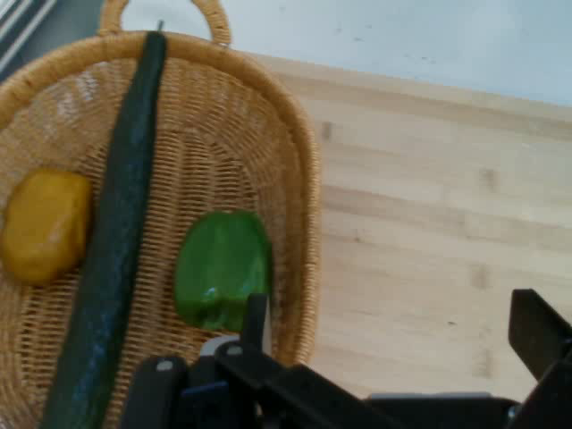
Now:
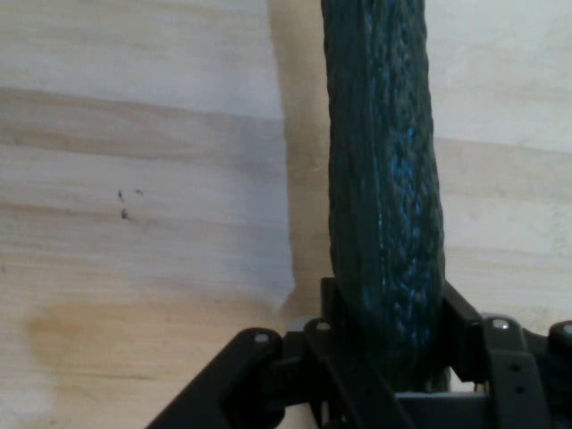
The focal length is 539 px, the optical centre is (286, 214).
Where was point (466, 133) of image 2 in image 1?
[535, 218]
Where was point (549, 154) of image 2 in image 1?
out of view
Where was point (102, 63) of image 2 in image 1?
[349, 173]
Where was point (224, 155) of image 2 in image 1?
[407, 217]
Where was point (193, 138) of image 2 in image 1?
[392, 208]
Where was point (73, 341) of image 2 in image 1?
[337, 293]
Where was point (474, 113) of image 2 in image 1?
[539, 209]
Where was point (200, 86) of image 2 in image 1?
[395, 186]
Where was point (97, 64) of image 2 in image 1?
[347, 174]
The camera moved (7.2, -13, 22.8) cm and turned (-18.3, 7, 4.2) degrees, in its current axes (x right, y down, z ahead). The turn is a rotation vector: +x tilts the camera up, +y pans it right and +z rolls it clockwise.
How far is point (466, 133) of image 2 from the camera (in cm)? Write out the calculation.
Same point in image 1: (535, 218)
Lens distortion: small
With the camera's turn undone = (535, 218) rotated by (18.3, -7, -4.2) degrees = (463, 28)
Disparity in y = 28 - 133 = -105 px
Pixels from centre = 28 - 214 = -186 px
Depth = (focal length * move down - pixels from centre * move ahead) / disparity = (539 * (-13) - (-186) * 22.8) / (-105) = (-7007 - (-4240.8)) / (-105) = -2766.2 / (-105) = 26.3 cm
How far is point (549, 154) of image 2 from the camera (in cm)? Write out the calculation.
Same point in image 1: out of view, so can't triangulate
Depth: about 26.2 cm
